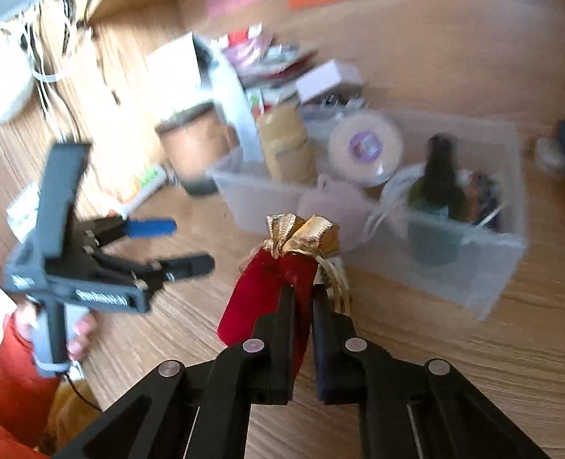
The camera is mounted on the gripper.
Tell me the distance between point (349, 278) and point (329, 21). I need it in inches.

14.1 inches.

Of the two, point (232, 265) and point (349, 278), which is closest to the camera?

Point (349, 278).

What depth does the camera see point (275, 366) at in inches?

2.8 inches.

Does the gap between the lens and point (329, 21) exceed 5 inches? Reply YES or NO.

YES.

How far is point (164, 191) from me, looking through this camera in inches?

16.9 inches.

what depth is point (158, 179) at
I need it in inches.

17.1 inches.

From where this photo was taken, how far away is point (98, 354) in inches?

8.2 inches.

